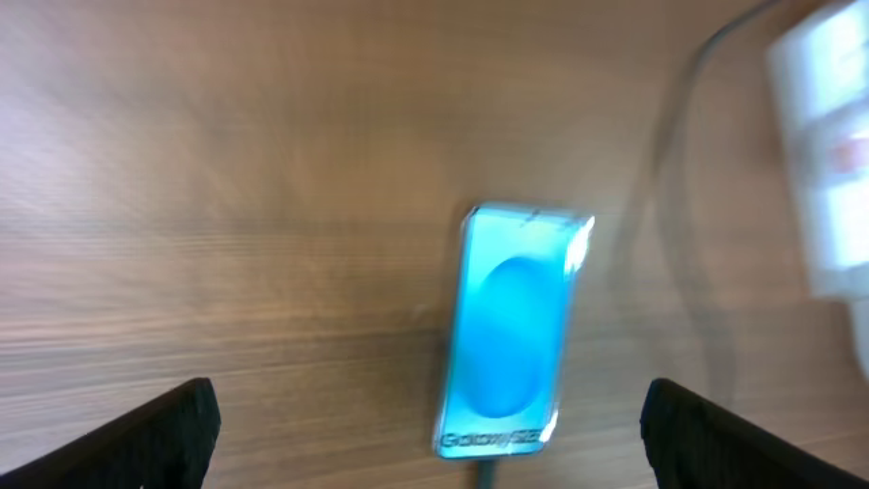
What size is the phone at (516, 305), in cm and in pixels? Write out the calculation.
Actual size: about 14.9 cm
Endpoints: (496, 455), (530, 206)
Size in the image = sqrt((530 - 496)^2 + (455 - 206)^2) = 251 px
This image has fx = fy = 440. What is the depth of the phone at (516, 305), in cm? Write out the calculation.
Depth = focal length * actual size / size in the image = 440 * 14.9 / 251 = 26.1 cm
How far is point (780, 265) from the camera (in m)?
0.331
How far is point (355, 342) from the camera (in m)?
0.233
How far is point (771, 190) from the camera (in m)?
0.318
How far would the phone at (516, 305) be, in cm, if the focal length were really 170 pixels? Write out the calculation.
Depth = focal length * actual size / size in the image = 170 * 14.9 / 251 = 10.1 cm
